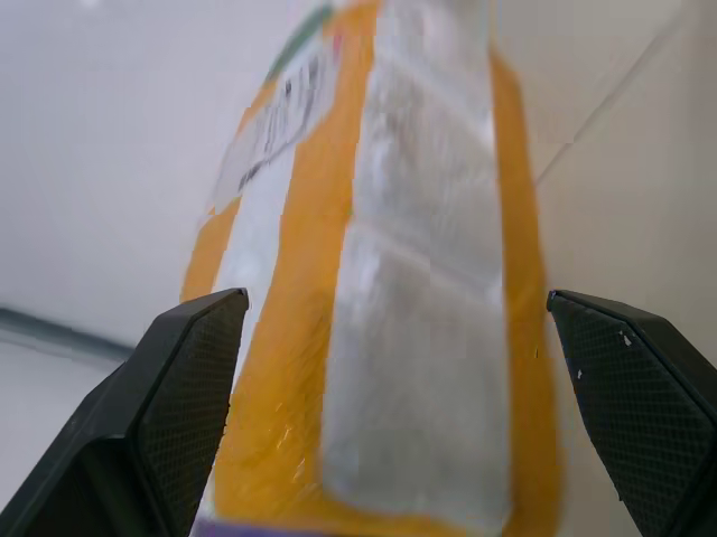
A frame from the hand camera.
Q1. How far into the scene is the spot at pixel [440, 327], counting from the camera?
A1. ~11.9 cm

Q2. Which is nearer to us in this shot, the spot at pixel [187, 474] or the spot at pixel [233, 220]?
A2. The spot at pixel [187, 474]

Q3. Determine whether the spot at pixel [289, 252] is located at a distance greater than 20 cm from the camera.
A3. No

